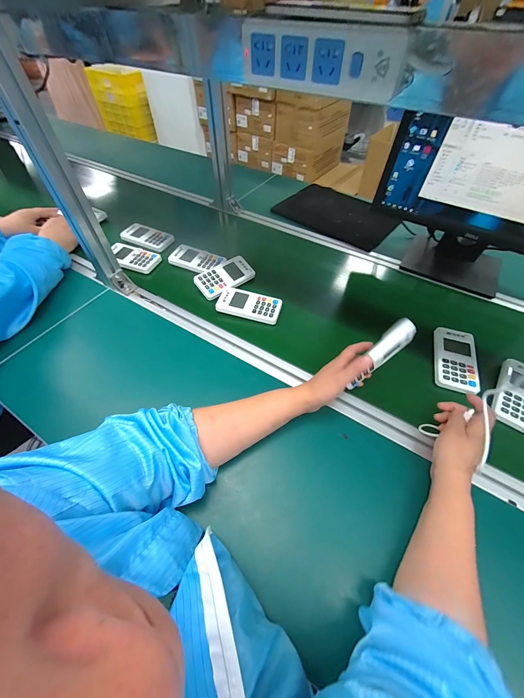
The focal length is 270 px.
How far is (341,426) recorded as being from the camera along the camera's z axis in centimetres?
45.0

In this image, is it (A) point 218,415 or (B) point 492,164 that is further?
(B) point 492,164

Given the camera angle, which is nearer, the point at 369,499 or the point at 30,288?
the point at 369,499

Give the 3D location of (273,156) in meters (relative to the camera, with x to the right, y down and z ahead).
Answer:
(0.083, -1.400, 1.964)

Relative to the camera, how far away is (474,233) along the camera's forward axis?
0.64 m

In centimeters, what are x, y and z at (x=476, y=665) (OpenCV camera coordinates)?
(18.0, 26.7, 22.8)

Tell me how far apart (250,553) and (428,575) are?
21.1 cm

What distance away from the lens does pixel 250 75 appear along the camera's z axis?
348 mm

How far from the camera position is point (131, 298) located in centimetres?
63.3

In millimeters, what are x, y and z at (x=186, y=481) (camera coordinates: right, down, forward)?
(-96, 169, 345)

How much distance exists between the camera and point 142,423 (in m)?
0.34

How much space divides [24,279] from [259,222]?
2.081ft

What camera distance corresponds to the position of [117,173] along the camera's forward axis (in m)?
1.11

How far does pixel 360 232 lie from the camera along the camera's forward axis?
32.02 inches

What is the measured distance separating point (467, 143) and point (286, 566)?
2.660 feet

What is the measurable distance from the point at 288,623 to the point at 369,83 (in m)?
0.61

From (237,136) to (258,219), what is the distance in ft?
5.48

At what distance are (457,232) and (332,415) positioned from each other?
0.56 m

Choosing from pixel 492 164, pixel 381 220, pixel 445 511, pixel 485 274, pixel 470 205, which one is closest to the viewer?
pixel 445 511

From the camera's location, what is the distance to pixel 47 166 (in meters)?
0.45

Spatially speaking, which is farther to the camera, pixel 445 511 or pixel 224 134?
pixel 224 134

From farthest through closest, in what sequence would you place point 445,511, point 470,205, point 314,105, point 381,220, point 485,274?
1. point 314,105
2. point 381,220
3. point 485,274
4. point 470,205
5. point 445,511

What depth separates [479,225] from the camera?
0.62m
